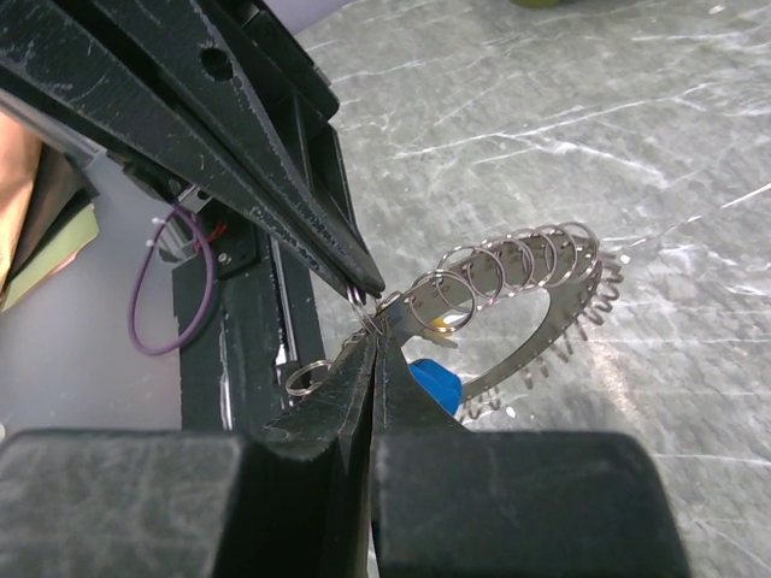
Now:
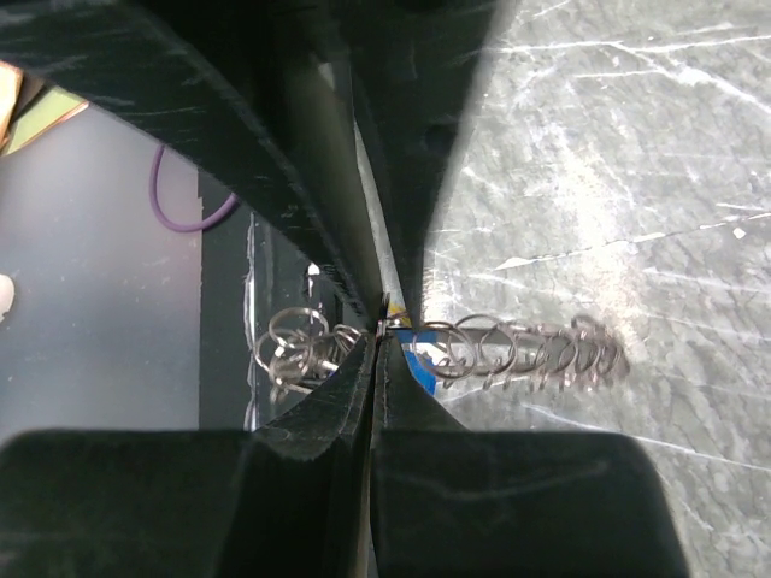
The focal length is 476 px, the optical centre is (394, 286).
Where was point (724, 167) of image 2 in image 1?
[602, 210]
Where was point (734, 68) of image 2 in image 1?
[591, 136]
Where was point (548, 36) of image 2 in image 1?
[448, 137]
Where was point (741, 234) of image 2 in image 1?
[627, 259]
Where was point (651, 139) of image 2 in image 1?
[541, 199]
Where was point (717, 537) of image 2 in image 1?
hidden
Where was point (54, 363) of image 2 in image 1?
hidden
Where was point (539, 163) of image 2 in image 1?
[456, 234]
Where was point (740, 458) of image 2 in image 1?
[671, 450]
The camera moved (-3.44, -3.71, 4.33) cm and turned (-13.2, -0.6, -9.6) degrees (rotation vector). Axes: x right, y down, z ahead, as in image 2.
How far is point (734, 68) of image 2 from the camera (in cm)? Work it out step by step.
In image 1: (591, 136)
Lens distortion: small
With the camera's turn undone = (591, 136) rotated by (13.2, 0.6, 9.6) degrees = (651, 44)
Parallax in x = 651 - 734 = -83 px
Pixels from centre = 651 - 394 = 257 px
Depth = (focal length · move right - pixels from centre · move ahead) / parallax = (476 · (-3.44) - 257 · 4.33) / (-83) = (-1637.44 - 1112.81) / (-83) = -2750.25 / (-83) = 33.1 cm
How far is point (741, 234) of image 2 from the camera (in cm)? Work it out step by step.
In image 1: (627, 259)
Lens distortion: small
With the camera's turn undone = (627, 259) rotated by (13.2, 0.6, 9.6) degrees = (651, 188)
Parallax in x = 651 - 741 = -90 px
Pixels from centre = 651 - 394 = 257 px
Depth = (focal length · move right - pixels from centre · move ahead) / parallax = (476 · (-3.44) - 257 · 4.33) / (-90) = (-1637.44 - 1112.81) / (-90) = -2750.25 / (-90) = 30.6 cm
